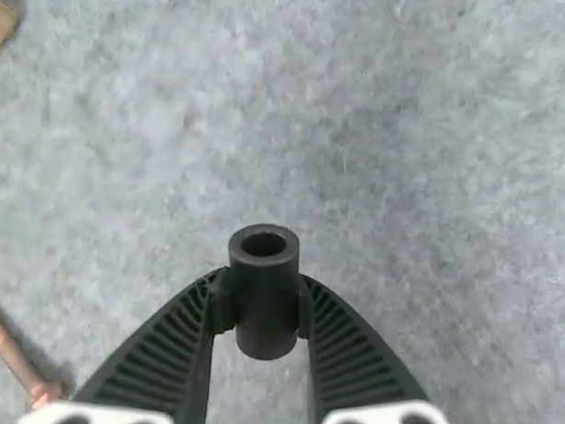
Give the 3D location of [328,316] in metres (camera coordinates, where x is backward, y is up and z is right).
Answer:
(-0.110, -0.027, 0.012)

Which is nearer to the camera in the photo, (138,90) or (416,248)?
(416,248)

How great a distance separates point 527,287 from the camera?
0.190 metres

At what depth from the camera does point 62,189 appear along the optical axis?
0.230 metres

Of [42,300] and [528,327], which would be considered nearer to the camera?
[528,327]

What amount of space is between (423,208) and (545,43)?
0.315 feet

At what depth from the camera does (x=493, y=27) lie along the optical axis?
204mm

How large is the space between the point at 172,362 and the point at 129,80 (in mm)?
183

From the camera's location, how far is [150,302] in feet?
0.713

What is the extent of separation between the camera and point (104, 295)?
221mm

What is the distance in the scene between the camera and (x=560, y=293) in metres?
0.188

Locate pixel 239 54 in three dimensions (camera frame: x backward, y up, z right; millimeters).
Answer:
(-221, 83, -23)

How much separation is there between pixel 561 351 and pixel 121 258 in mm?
214

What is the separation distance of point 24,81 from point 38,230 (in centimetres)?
8.7

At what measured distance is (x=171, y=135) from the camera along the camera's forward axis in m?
0.223

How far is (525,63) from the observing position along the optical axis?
0.200m

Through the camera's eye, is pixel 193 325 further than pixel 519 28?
No
